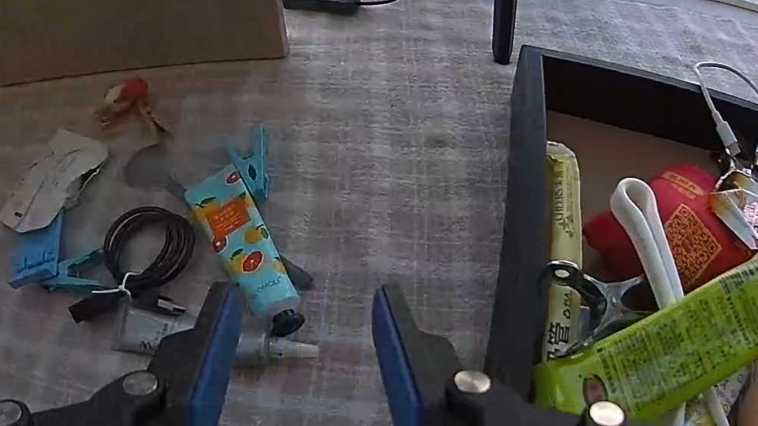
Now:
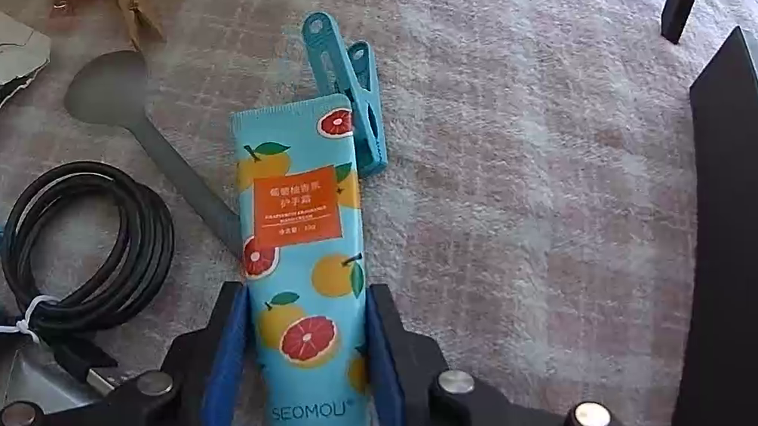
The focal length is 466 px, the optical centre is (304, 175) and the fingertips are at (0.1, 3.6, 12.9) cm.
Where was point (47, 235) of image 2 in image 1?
[128, 245]
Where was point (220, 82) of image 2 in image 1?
[209, 154]
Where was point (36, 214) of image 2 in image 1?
[120, 236]
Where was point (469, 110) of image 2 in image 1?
[342, 145]
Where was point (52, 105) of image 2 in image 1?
[115, 180]
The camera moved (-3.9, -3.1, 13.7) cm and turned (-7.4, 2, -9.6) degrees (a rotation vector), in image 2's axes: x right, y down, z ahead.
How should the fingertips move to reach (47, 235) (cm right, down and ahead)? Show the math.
Match in image 1: (128, 245)
Lens distortion: significant, but it mostly cancels in the depth
With the camera's turn undone = (128, 245) rotated by (7.4, -2, 9.6) degrees = (106, 153)
Disparity in y = 153 - 235 = -82 px
Pixels from centre = 153 - 175 = -22 px
Depth = (focal length * move down - pixels from centre * move ahead) / disparity = (466 * (-3.1) - (-22) * 13.7) / (-82) = (-1444.6 - (-301.4)) / (-82) = -1143.2 / (-82) = 13.9 cm
Right of the camera ~ -8.7 cm
Down from the camera ~ 2.0 cm
From the fingertips = (right, down, depth) - fingertips = (-8.7, 2.0, 13.9) - (0.1, 3.6, 12.9) = (-8.8, -1.6, 1.0) cm
Is that point where the fingertips would close? no
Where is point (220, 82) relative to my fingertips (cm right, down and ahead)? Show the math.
Match in image 1: (209, 154)
Lens distortion: too large to triangulate
Depth ~ 16.8 cm
Right of the camera = (x - centre x) * depth / focal length = (220 - 304) * 16.8 / 466 = -3.0 cm
Down from the camera = (y - centre y) * depth / focal length = (82 - 175) * 16.8 / 466 = -3.4 cm
From the fingertips = (right, down, depth) - fingertips = (-3.0, -3.4, 16.8) - (0.1, 3.6, 12.9) = (-3.1, -7.0, 3.9) cm
Is that point where the fingertips would close? no
